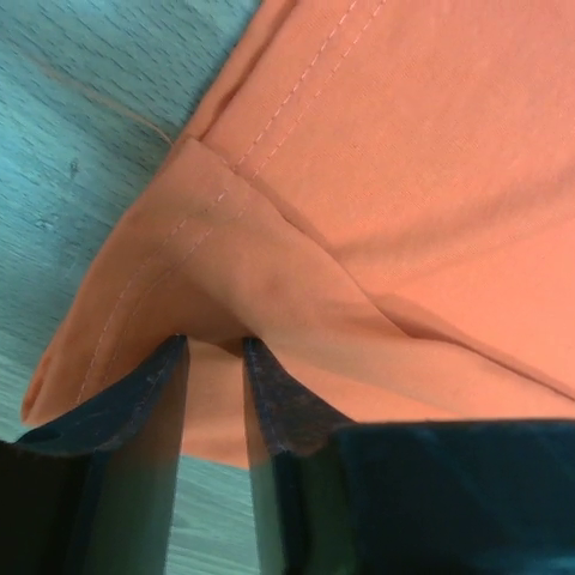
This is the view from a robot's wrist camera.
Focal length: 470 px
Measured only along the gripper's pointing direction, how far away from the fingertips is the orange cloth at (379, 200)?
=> About 28 millimeters.
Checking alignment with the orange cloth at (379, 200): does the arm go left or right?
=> I'm going with right.
